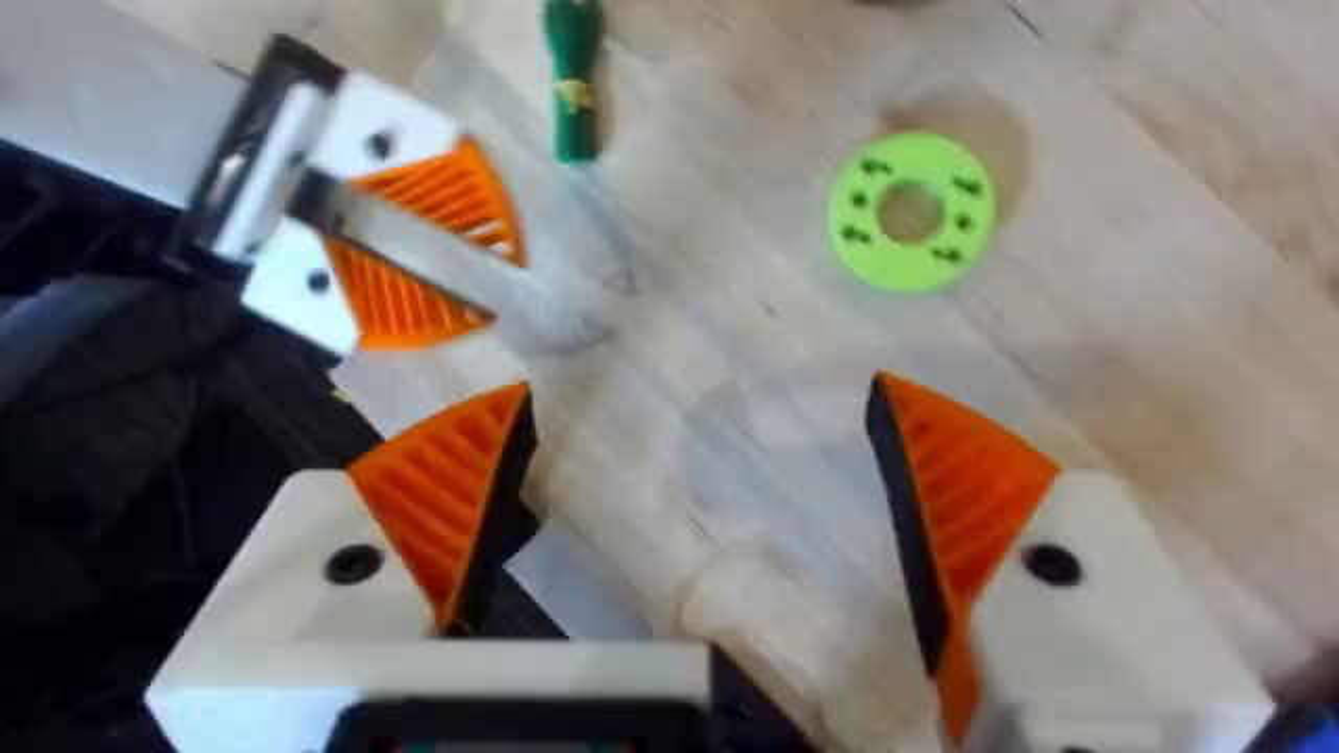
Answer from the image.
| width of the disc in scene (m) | 0.09 |
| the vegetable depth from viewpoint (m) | 0.45 |
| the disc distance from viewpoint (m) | 0.44 |
